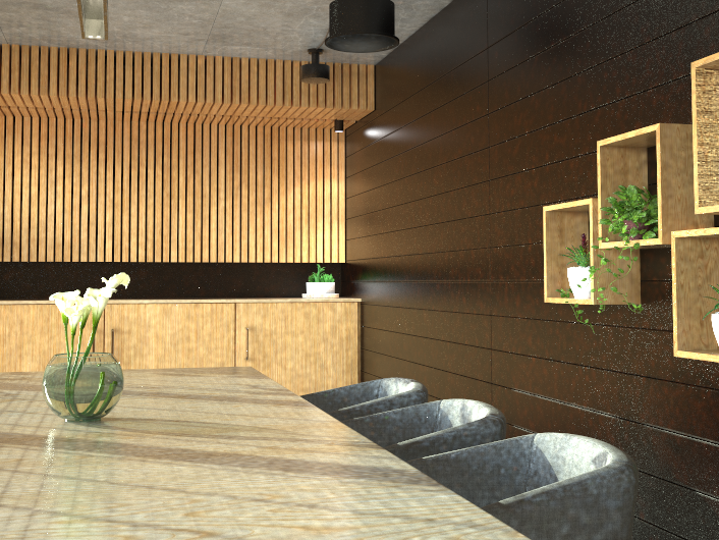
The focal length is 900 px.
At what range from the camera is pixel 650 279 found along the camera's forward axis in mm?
4173

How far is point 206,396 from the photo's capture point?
13.2 feet

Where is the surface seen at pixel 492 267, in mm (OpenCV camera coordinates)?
(860, -18, 5886)

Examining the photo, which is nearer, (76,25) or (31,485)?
(31,485)

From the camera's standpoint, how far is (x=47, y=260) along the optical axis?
8.79 m

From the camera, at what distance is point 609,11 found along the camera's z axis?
4480 mm

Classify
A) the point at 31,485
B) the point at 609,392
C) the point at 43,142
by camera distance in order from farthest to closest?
the point at 43,142 > the point at 609,392 > the point at 31,485

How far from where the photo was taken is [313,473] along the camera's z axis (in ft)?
7.96

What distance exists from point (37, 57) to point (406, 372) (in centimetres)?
419

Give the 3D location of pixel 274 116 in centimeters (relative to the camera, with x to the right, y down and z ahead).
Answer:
(-84, -151, 882)

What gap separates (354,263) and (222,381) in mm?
4685

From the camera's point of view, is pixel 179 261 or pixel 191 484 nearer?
pixel 191 484

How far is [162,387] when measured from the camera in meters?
4.36

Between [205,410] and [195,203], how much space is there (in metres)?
5.83

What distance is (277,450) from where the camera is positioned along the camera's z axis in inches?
108

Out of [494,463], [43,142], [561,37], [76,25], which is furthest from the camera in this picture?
[43,142]

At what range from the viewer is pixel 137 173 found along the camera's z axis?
9.23 meters

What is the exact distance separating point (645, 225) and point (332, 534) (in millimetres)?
2465

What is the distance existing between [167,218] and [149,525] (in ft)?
24.4

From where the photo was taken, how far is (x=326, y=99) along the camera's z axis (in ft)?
27.6

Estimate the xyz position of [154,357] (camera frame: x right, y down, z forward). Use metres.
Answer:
(-1.93, 0.82, 8.46)

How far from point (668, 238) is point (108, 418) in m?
2.31

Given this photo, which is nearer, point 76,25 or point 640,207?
point 640,207
